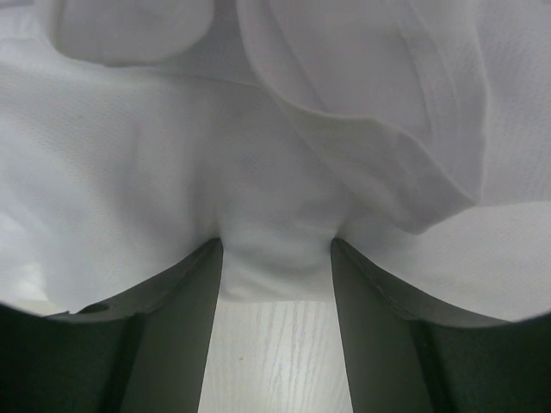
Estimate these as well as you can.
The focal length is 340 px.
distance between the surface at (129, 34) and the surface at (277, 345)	6.9 inches
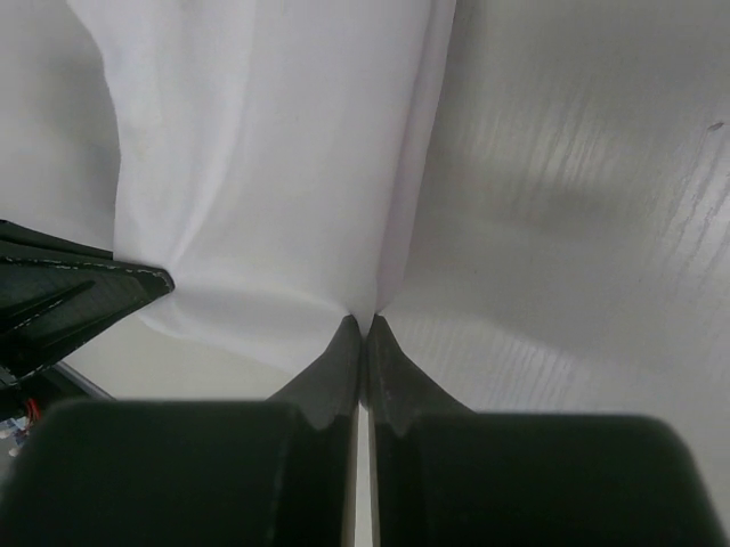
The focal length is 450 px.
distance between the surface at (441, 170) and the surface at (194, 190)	4.8 inches
